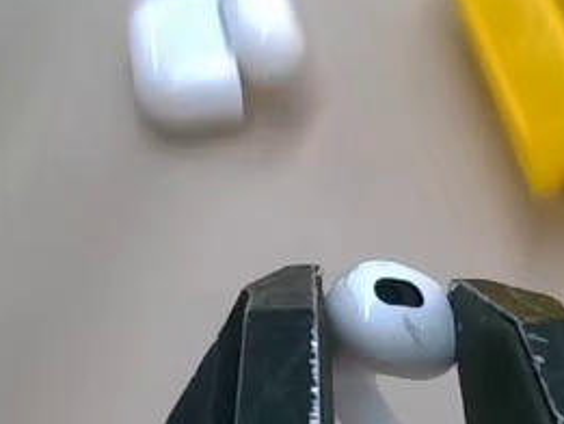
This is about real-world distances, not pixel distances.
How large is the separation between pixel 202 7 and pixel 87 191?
66 mm

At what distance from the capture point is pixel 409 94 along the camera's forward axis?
9.72 inches

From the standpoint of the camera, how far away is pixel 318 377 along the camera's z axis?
7.0cm

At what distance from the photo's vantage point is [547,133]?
21.7cm

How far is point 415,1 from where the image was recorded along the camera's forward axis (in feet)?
0.880

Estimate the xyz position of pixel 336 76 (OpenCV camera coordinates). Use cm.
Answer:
(1.6, -3.9, 24.9)

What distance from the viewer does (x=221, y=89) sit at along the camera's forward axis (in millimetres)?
238

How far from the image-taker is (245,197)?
8.83 inches

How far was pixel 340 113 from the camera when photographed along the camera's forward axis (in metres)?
0.242

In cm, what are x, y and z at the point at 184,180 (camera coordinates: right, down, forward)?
(-2.5, -0.8, 22.7)

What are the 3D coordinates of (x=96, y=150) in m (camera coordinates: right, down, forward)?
(-0.049, -0.016, 0.231)

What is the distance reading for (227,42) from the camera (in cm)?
24.6

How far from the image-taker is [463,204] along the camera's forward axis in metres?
0.224

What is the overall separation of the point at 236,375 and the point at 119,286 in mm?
140
